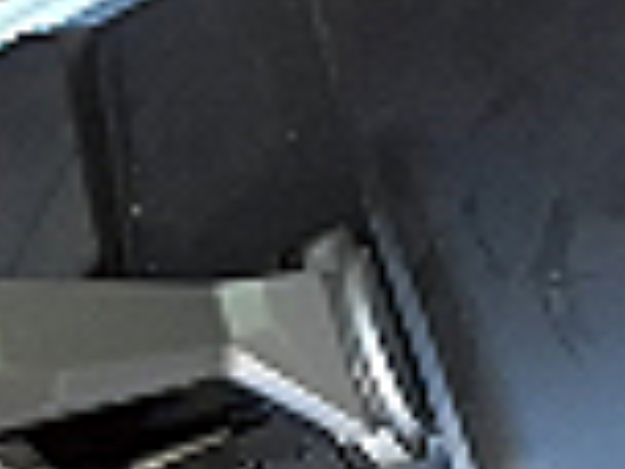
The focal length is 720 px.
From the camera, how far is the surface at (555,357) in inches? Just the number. 14.7
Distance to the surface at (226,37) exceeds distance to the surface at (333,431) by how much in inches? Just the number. 9.6
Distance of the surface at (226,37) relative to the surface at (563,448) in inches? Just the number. 14.1
